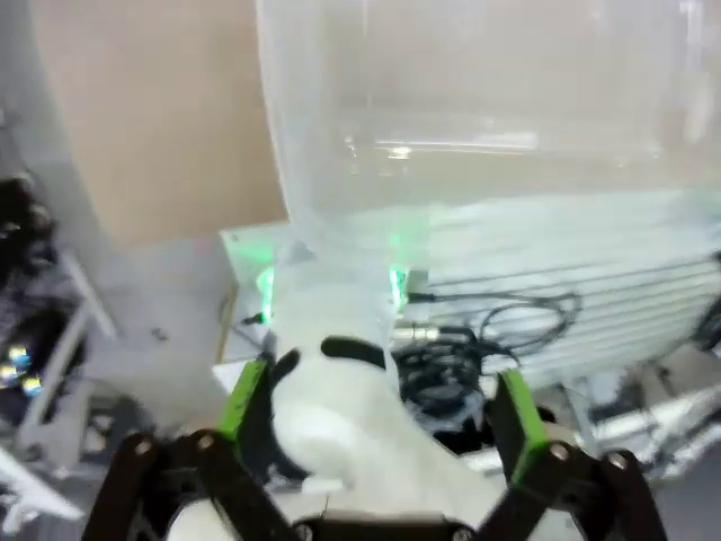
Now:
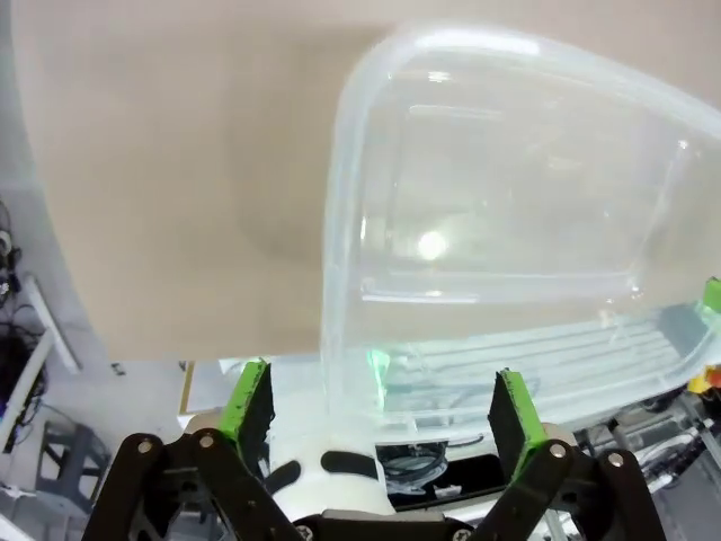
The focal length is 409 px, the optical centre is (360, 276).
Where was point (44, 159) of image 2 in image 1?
[51, 48]
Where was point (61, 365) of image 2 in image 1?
[102, 334]
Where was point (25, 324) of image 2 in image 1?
[64, 295]
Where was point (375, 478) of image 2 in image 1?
[383, 369]
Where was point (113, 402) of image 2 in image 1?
[155, 370]
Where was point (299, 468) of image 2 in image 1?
[298, 355]
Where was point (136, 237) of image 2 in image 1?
[129, 103]
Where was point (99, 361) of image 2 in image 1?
[140, 326]
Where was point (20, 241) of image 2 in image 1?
[58, 214]
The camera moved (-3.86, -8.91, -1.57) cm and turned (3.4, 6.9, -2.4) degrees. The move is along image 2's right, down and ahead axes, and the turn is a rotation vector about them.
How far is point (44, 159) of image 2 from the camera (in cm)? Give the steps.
Match in image 1: (51, 48)
Lens distortion: too large to triangulate
Depth by eye: about 19.7 cm
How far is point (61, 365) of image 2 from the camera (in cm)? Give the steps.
Match in image 1: (102, 334)
Lens distortion: too large to triangulate
Depth by eye: about 144.1 cm
